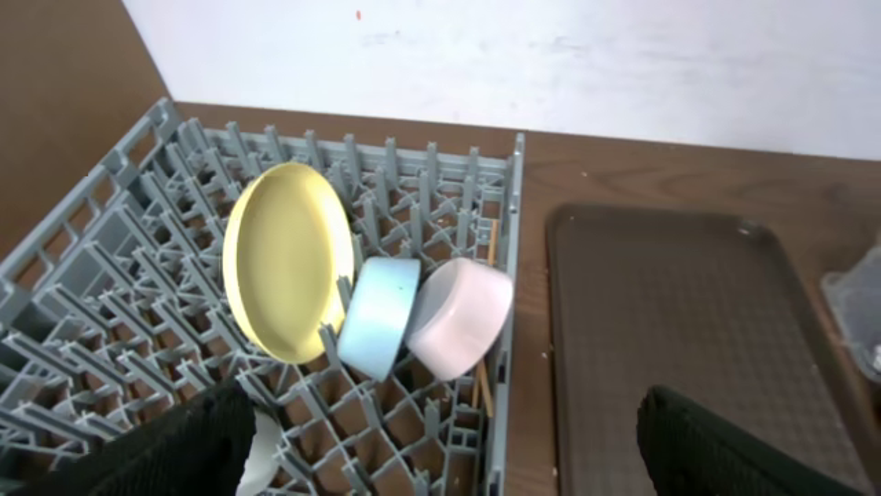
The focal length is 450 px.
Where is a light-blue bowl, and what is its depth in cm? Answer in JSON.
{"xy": [380, 305], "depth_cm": 36.8}
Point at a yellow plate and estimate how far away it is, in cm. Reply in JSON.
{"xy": [289, 255], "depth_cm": 42.8}
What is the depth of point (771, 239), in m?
0.57
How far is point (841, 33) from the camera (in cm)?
55.9
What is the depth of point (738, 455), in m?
0.07
